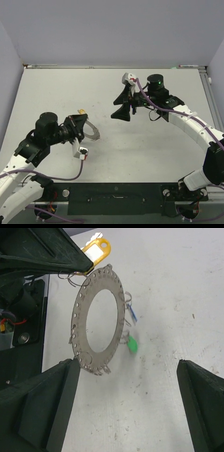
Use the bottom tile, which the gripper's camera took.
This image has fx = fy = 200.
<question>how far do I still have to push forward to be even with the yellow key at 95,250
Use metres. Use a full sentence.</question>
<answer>The along-axis distance from the fingertips to the yellow key at 95,250 works out to 0.118 metres.</answer>
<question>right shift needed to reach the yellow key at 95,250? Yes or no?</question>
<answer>no</answer>
